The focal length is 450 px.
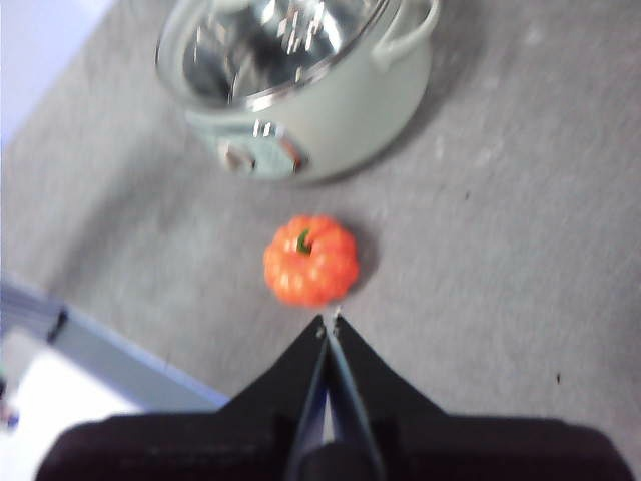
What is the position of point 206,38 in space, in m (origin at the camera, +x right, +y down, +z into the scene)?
(-0.128, -0.212, 0.479)

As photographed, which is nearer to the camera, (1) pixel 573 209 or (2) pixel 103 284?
(1) pixel 573 209

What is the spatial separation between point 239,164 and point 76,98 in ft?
1.606

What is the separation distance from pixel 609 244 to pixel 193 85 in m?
0.390

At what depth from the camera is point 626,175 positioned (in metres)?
0.354

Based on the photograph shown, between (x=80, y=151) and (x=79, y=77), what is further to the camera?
(x=79, y=77)

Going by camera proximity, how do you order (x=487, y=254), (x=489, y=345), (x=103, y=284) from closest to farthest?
1. (x=489, y=345)
2. (x=487, y=254)
3. (x=103, y=284)

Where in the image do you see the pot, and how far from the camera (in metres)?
[305,85], 0.340 metres

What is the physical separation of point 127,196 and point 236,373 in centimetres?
29.7

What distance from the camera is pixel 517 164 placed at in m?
0.393

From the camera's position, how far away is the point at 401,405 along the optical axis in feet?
0.269

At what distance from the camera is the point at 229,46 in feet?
1.627

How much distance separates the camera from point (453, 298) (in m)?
0.367

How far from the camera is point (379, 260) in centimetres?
40.8

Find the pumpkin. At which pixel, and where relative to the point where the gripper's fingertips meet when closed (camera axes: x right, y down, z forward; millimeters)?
[311,260], offset (-14, -8, 242)

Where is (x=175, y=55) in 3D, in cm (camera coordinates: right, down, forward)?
(-15.2, -18.3, 45.3)

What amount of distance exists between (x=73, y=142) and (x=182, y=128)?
0.690 feet

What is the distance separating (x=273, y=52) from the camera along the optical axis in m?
0.515

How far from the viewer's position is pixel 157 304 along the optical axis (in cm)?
48.7
